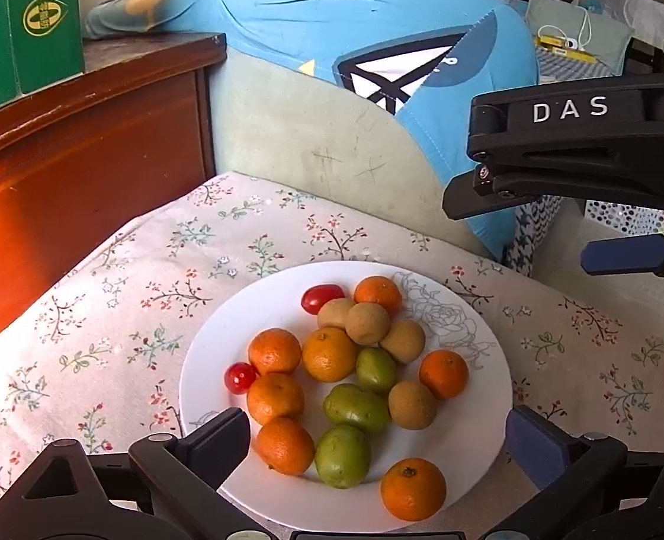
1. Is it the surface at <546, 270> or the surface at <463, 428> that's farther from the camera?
the surface at <546, 270>
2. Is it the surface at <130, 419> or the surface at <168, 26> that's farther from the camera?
the surface at <168, 26>
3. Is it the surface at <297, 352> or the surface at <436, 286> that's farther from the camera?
the surface at <436, 286>
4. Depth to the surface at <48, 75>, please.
260 mm
